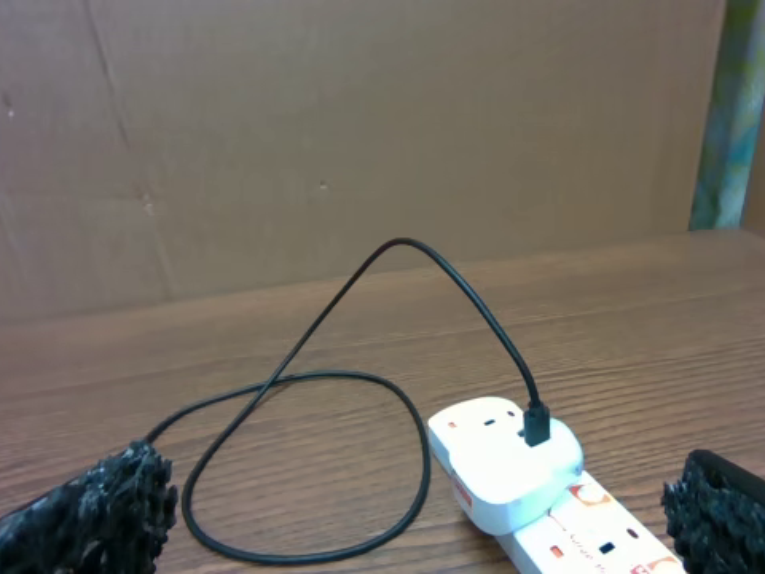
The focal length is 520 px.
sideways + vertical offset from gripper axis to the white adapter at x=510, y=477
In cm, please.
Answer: 4.0 centimetres to the right / 12.9 centimetres down
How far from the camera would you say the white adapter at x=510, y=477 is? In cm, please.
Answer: about 26.5 centimetres
